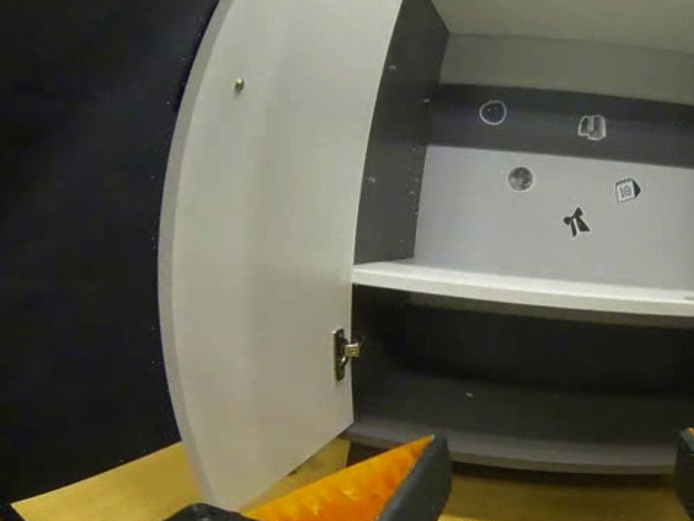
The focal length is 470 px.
Prompt: How much farther than the spot at pixel column 550, row 431 is the spot at pixel column 518, row 233 from the camera? (in mm)
Response: roughly 193 millimeters

Prompt: At what distance from the camera does the spot at pixel column 306, row 287 appear? (in mm)
Response: roughly 393 millimeters

Prompt: is the spot at pixel column 282, row 181 closer than 700 millimeters to the camera
(Y/N)
Response: Y

Prompt: Judging by depth only, is the spot at pixel column 578, row 511 nearer to the viewer than the spot at pixel column 540, row 371? (Y/N)
Response: Y

Prompt: Is the spot at pixel column 530, row 189 more than 1400 millimeters from where the picture was taken? (Y/N)
Response: N

Prompt: From the spot at pixel column 578, row 511, how far is the spot at pixel column 518, row 233? (in mm)
Response: roughly 457 millimeters

Prompt: how far between the spot at pixel column 550, row 431 and the spot at pixel column 530, row 189
(in mm)
Response: roughly 395 millimeters

